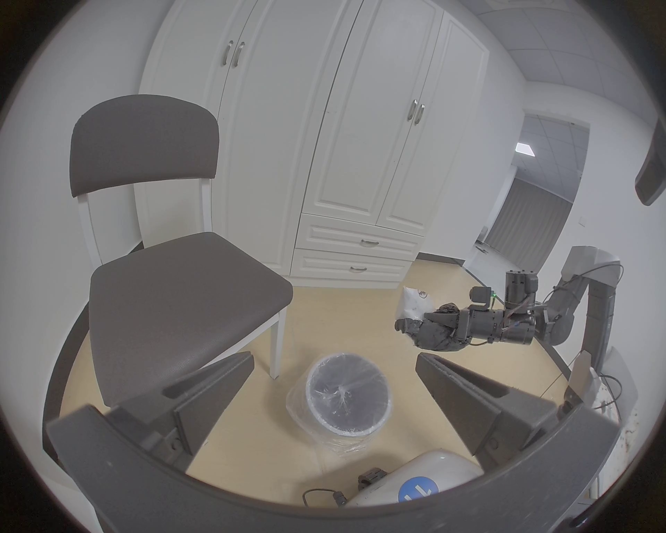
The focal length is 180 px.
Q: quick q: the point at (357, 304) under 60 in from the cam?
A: Yes
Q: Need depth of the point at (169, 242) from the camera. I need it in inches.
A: Roughly 14.7 in
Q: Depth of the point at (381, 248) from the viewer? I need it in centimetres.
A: Roughly 103.3 cm
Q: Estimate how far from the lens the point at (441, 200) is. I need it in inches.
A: Roughly 37.4 in
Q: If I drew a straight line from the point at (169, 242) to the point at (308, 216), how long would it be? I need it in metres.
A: Roughly 0.571 m
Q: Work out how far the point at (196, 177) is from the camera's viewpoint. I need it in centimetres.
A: Roughly 39.2 cm
